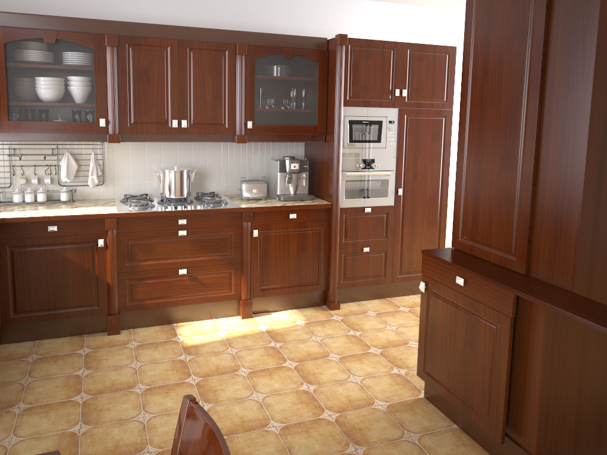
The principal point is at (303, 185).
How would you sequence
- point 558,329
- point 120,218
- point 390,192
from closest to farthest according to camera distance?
1. point 558,329
2. point 120,218
3. point 390,192

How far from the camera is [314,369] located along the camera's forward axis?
3029mm

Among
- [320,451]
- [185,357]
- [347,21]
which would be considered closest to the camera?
[320,451]

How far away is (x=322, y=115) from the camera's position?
3.94 metres

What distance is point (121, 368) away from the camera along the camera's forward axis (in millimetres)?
2986

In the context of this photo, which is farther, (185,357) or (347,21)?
(347,21)

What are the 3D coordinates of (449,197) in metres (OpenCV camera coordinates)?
(1.40, 0.12, 5.03)

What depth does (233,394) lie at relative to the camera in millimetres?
2734

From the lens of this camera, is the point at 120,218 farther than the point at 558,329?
Yes

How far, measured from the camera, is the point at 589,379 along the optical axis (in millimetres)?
2118

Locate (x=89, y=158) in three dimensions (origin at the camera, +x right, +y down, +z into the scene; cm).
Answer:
(-156, -20, 382)

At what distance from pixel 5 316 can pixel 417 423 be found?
8.23 feet

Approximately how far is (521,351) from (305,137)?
7.43 ft

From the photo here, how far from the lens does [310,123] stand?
154 inches

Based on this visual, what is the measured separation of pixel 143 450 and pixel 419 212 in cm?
272

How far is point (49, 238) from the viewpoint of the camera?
128 inches

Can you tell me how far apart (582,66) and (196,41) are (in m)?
2.44

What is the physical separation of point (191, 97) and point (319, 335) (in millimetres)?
1830

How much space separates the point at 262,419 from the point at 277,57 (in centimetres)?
240

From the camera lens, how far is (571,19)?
200 centimetres

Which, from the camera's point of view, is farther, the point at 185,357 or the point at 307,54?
the point at 307,54

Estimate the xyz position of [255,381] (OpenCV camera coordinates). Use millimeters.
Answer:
(-262, 1075, 2879)

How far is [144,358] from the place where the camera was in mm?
3115
